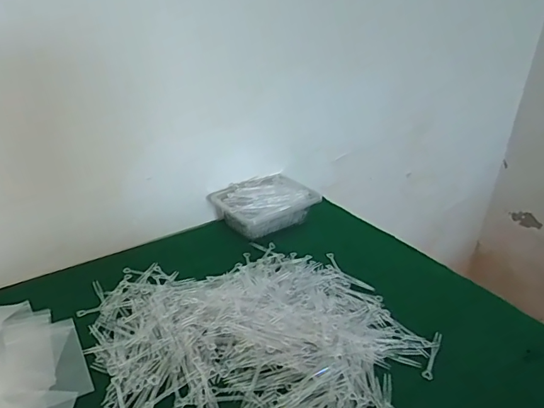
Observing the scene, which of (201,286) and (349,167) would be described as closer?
(201,286)

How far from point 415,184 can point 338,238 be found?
0.474 metres

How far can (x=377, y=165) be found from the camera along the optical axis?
107.8 centimetres

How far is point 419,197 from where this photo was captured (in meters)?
1.200

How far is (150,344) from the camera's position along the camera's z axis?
568 mm

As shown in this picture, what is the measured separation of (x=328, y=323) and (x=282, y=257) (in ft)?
0.588

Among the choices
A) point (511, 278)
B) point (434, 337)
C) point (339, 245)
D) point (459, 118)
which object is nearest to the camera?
point (434, 337)

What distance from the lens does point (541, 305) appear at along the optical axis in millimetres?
1489

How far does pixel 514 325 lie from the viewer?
619 mm

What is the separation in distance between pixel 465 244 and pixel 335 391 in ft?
4.182

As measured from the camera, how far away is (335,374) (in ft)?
1.758

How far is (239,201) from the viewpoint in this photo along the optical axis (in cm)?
80.1

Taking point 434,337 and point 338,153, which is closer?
point 434,337

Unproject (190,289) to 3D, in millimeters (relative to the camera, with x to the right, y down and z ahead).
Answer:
(-119, 124, 661)

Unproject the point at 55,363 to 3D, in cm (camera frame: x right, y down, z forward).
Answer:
(-26.0, 19.1, 54.1)

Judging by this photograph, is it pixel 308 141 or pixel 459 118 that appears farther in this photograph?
pixel 459 118

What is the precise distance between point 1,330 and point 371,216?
860 mm

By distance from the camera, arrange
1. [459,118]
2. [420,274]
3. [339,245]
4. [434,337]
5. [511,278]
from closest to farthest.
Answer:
[434,337], [420,274], [339,245], [459,118], [511,278]

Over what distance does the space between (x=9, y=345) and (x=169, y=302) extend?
0.198 meters

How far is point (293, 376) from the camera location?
53.6 centimetres

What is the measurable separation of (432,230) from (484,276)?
0.467 metres

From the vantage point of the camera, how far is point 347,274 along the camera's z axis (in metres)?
0.722

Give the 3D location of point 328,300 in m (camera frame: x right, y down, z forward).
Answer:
(0.080, 0.137, 0.650)
